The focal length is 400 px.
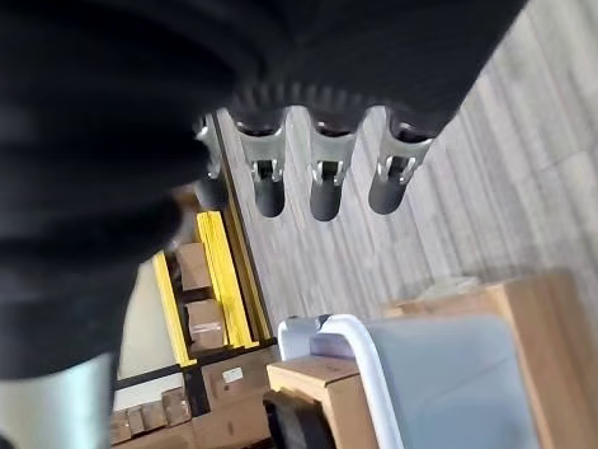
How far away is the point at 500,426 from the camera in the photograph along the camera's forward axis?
0.671m

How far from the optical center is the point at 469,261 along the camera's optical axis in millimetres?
1049

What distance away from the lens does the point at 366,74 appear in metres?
0.089

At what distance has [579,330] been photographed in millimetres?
758

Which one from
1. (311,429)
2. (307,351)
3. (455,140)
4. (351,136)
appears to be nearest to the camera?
(351,136)

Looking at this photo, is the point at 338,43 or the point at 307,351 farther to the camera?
the point at 307,351

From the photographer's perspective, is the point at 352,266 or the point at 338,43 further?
the point at 352,266

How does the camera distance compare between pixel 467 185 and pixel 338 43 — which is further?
pixel 467 185

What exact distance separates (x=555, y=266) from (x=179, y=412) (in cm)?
207.9

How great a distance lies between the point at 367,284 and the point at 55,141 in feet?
4.788

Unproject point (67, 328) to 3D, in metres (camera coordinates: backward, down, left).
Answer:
(-0.065, 0.018, 0.039)

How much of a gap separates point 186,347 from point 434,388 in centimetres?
182.4

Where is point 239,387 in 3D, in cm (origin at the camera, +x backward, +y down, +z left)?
(-228.6, 96.5, 35.3)

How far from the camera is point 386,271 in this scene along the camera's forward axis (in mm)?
1352

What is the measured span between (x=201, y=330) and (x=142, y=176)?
230.5 centimetres

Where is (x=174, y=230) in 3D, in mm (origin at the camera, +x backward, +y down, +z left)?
(-79, 1, 25)

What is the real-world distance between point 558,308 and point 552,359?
3.63 inches

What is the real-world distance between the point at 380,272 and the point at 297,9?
1365mm

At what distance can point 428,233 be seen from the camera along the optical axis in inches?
45.93

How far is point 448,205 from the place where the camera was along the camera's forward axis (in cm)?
109.1

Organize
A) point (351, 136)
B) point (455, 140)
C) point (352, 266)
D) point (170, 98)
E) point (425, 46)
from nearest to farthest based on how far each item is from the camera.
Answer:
point (170, 98) → point (425, 46) → point (351, 136) → point (455, 140) → point (352, 266)

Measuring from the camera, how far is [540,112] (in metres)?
0.859

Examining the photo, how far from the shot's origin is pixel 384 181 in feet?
0.551
